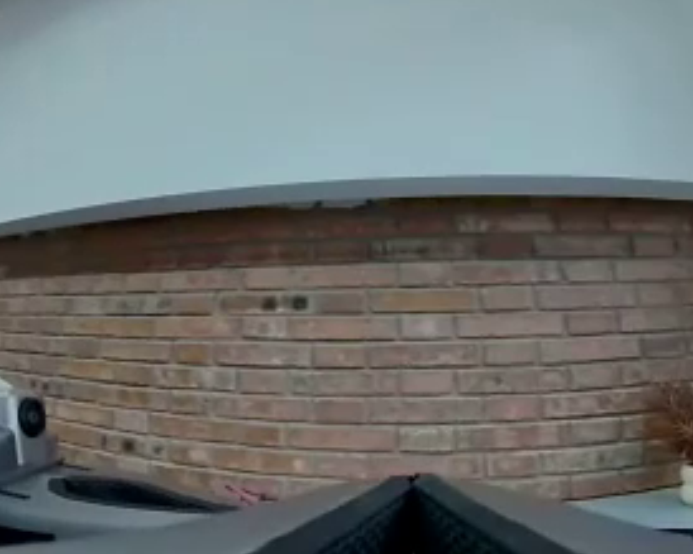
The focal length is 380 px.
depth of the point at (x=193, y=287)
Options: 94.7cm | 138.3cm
94.7cm
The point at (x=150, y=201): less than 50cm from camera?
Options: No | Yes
No
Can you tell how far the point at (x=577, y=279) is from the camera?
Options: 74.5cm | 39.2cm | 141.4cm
74.5cm
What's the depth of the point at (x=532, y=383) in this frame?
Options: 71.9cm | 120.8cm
71.9cm
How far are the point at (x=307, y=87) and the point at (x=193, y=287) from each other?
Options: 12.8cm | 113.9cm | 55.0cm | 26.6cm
55.0cm
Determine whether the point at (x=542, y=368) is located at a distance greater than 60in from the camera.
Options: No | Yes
No
